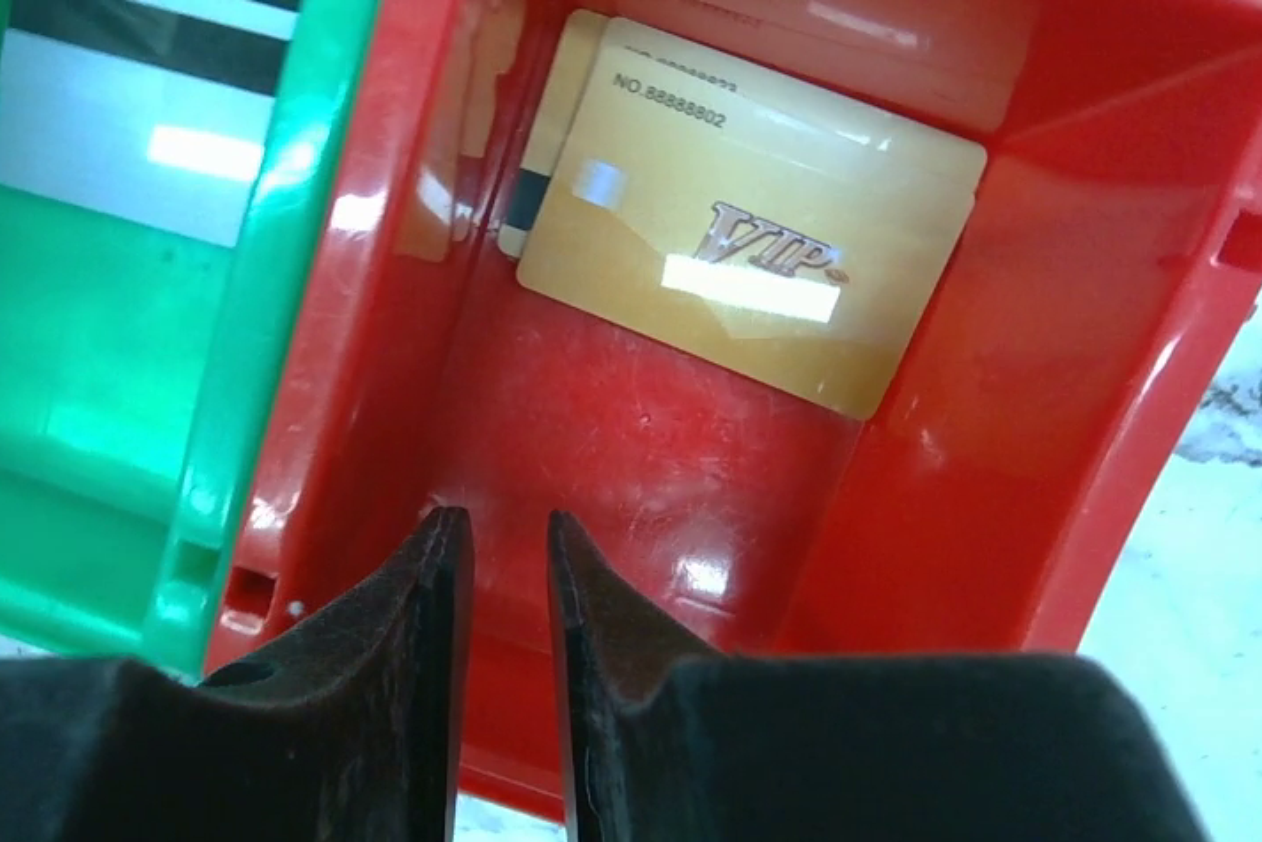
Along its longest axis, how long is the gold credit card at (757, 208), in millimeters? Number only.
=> 86
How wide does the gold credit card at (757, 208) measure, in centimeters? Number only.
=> 6.0
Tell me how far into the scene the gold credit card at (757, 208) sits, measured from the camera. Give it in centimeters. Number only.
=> 16.4
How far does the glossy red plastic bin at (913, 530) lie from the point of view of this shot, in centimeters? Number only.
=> 14.5
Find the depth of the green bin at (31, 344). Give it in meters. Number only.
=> 0.187
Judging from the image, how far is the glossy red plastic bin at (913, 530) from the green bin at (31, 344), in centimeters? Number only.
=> 20.4
